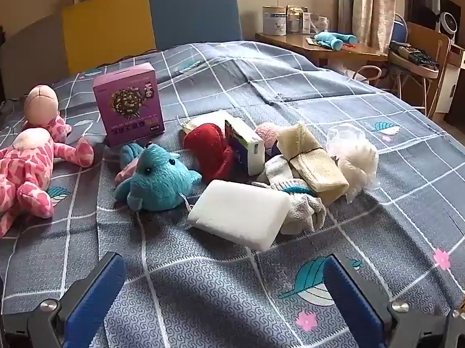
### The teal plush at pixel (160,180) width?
6.3 cm

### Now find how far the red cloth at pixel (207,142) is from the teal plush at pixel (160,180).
9.8 cm

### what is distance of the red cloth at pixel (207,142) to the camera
32.1 cm

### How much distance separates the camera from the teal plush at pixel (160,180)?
25.0 cm

